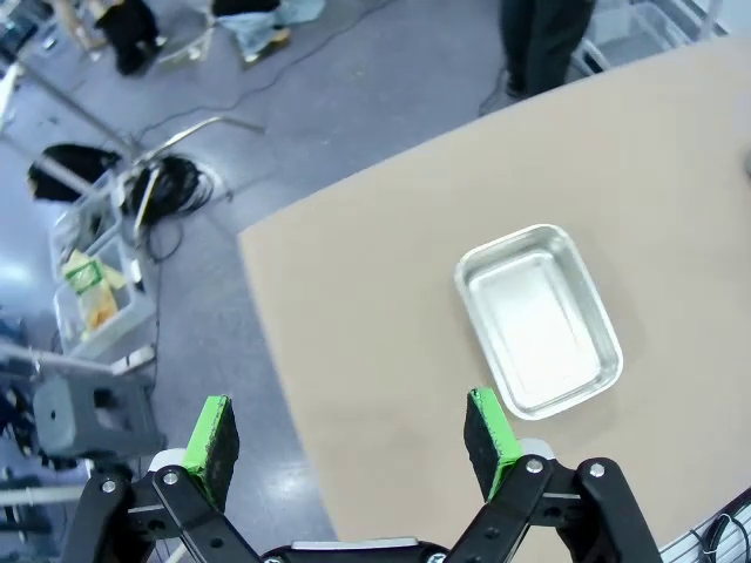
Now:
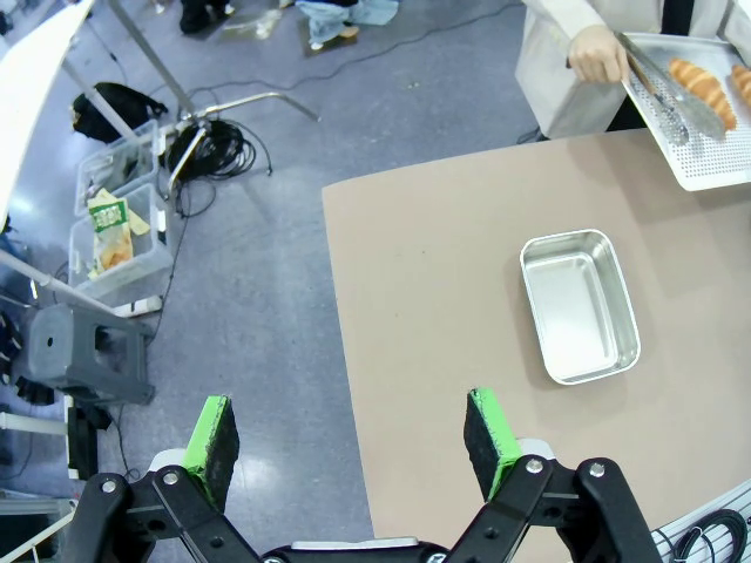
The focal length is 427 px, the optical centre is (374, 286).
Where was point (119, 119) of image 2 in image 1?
[75, 178]
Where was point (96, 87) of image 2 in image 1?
[46, 152]
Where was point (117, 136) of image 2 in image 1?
[78, 195]
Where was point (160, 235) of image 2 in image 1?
[137, 285]
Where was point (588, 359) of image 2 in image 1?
[564, 376]
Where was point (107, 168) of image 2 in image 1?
[74, 229]
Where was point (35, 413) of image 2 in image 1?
[61, 479]
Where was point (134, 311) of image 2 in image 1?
[130, 364]
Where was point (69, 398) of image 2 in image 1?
[89, 460]
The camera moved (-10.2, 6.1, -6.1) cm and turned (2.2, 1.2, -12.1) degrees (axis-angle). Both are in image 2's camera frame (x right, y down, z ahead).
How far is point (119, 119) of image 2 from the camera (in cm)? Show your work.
In image 1: (75, 178)
Lens distortion: too large to triangulate
Depth by eye ~ 172.4 cm
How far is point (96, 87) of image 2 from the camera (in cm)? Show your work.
In image 1: (46, 152)
Lens distortion: too large to triangulate
Depth by eye ~ 164.9 cm
